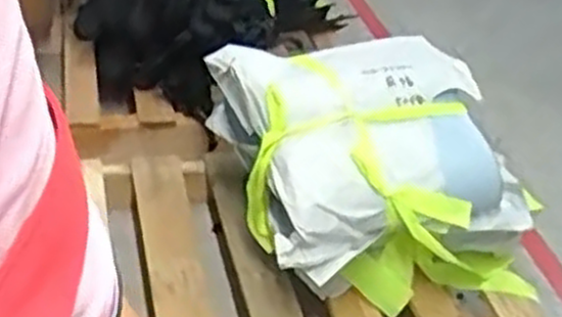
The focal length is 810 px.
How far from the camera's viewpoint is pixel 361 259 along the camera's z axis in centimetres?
135.2

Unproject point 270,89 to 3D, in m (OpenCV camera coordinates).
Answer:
(-0.018, -0.113, 1.325)

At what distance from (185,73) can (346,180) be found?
0.55m

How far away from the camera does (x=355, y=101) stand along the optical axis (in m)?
1.35

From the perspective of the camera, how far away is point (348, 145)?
128.8 cm

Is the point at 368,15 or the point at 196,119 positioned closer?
the point at 196,119

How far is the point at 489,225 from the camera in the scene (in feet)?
4.53

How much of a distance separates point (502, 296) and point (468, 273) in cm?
6.5

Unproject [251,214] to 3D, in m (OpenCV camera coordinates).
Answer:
(-0.049, 0.092, 1.358)

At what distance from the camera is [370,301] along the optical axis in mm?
1346

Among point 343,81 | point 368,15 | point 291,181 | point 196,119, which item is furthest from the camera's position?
point 368,15

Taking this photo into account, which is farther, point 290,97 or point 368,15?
point 368,15

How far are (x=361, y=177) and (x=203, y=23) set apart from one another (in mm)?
544

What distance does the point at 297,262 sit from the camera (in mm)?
1236

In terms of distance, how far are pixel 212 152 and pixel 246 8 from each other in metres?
0.36

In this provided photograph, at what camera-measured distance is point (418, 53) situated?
149.0 cm

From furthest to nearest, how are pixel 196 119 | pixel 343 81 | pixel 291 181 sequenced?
pixel 196 119 > pixel 343 81 > pixel 291 181

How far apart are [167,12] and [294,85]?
0.51 meters

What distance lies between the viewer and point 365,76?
4.557 ft

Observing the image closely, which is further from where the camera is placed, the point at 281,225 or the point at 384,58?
the point at 384,58

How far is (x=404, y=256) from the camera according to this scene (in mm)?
1380

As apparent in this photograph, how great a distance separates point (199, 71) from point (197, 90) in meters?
0.04

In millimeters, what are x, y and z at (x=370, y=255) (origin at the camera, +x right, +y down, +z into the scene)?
(145, 157, 1348)
